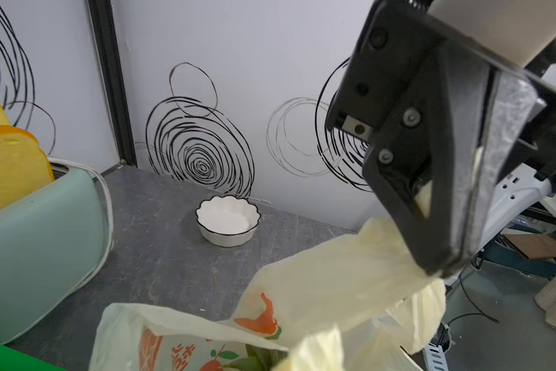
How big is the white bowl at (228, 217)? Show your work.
Real size ≈ 13.3 cm
Opposite edges: (196, 212), (255, 229)
Apparent size = √((255 - 196)² + (229 - 212)²) = 61 px
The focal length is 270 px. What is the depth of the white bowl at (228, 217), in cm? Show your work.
Depth = focal length × real size / apparent size = 270 × 13.3 / 61 = 58.9 cm
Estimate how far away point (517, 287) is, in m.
0.71
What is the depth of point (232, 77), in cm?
63.2
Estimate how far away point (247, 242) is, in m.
0.61
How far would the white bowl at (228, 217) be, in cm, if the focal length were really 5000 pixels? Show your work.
Depth = focal length × real size / apparent size = 5000 × 13.3 / 61 = 1090.2 cm
